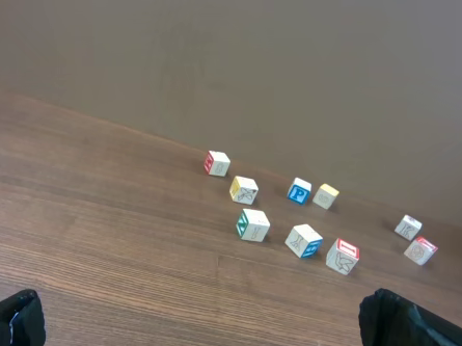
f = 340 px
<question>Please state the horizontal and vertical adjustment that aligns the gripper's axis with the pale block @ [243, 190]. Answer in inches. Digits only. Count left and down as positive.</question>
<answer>[-1.9, 5.9]</answer>
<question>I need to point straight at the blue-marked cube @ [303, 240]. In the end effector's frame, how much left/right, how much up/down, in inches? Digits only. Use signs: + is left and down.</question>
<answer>[-4.7, 7.0]</answer>
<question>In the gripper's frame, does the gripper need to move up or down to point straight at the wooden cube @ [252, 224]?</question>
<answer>down</answer>
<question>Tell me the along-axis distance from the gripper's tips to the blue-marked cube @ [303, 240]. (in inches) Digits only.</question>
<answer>11.3</answer>
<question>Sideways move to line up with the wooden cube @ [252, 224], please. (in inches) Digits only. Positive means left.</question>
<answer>-2.1</answer>
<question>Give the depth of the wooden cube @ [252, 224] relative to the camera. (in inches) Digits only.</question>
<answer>16.5</answer>
